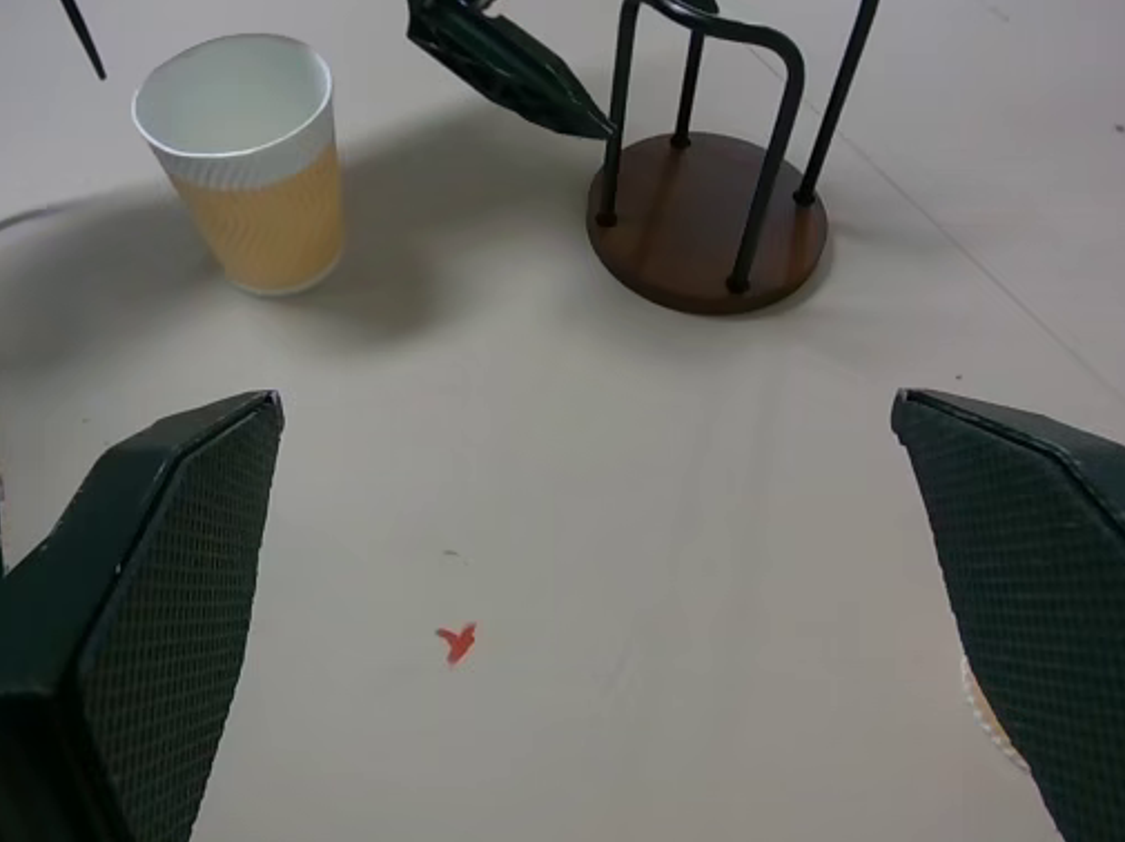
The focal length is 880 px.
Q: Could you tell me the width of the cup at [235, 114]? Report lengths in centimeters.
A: 6.4cm
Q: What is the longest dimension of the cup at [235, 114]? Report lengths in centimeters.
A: 10.1cm
